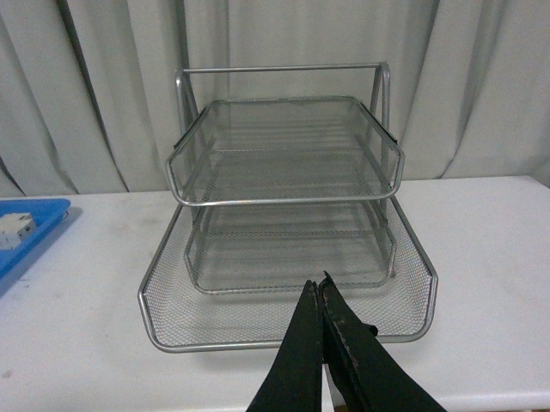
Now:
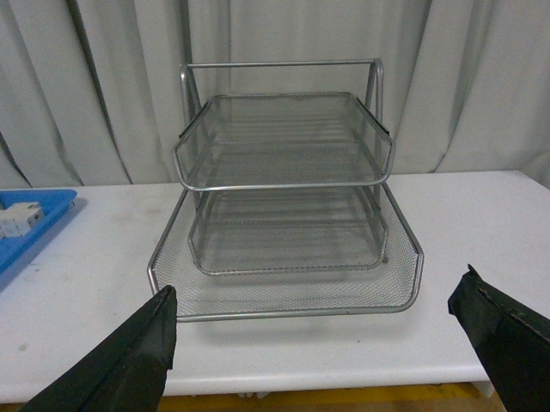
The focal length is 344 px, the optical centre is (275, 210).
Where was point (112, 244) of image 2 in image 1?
[106, 257]
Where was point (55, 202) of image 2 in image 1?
[48, 212]
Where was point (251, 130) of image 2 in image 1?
[251, 137]
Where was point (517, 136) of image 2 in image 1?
[528, 141]
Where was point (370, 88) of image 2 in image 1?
[376, 93]
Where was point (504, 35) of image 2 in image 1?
[516, 36]
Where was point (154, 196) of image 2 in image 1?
[150, 205]
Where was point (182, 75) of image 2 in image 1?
[178, 81]
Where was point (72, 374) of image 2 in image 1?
on the gripper
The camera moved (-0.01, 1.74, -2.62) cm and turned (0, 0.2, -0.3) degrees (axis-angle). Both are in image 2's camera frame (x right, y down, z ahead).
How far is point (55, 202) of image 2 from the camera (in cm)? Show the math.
Match in image 1: (48, 212)
Lens distortion: small
Without the rotation = (48, 212) rotated by (0, -0.2, 0.3) degrees = (46, 211)
Shift in x = 46 - 55 = -9 px, too small to triangulate
Depth ~ 66.7 cm
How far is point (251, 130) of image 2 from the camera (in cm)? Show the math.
Match in image 1: (251, 137)
Lens distortion: small
Without the rotation = (251, 137) rotated by (0, -0.2, 0.3) degrees = (250, 137)
Shift in y = 137 - 130 = 7 px, too small to triangulate
Depth ~ 68.7 cm
